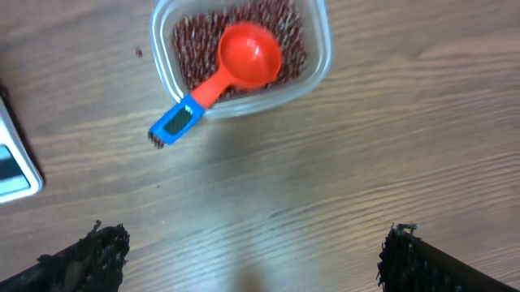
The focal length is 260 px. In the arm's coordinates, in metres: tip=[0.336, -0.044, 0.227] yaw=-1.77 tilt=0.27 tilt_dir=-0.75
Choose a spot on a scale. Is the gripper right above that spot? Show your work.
Scale: pixel (12, 162)
Spot straight below the gripper: (231, 134)
Error right in the picture ≈ -0.238 m
Error up in the picture ≈ -0.023 m
Picture right, in the arm's axes = (cos(yaw), sin(yaw)) = (cos(-1.77), sin(-1.77)) = (-0.198, -0.980)
Picture up, in the arm's axes = (-sin(yaw), cos(yaw)) = (0.980, -0.198)
Move = error right · picture right + error up · picture up = -0.238 · (-0.198, -0.980) + (-0.023) · (0.980, -0.198) = (0.025, 0.238) m
New position = tip + move = (0.336, -0.044) + (0.025, 0.238) = (0.361, 0.194) m
Length of the move = √(0.025² + 0.238²) = 0.239 m
Lined up (within 0.02 m)? 0.239 ≥ 0.02, so no
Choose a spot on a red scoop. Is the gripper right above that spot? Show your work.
Red scoop: pixel (247, 53)
Spot straight below the gripper: (231, 134)
Error right in the picture ≈ 0.015 m
Error up in the picture ≈ 0.091 m
Picture right, in the arm's axes = (cos(yaw), sin(yaw)) = (cos(-1.77), sin(-1.77)) = (-0.198, -0.980)
Picture up, in the arm's axes = (-sin(yaw), cos(yaw)) = (0.980, -0.198)
Move = error right · picture right + error up · picture up = 0.015 · (-0.198, -0.980) + 0.091 · (0.980, -0.198) = (0.086, -0.033) m
New position = tip + move = (0.336, -0.044) + (0.086, -0.033) = (0.422, -0.077) m
Length of the move = √(0.086² + (-0.033)²) = 0.092 m
Lined up (within 0.02 m)? 0.092 ≥ 0.02, so no
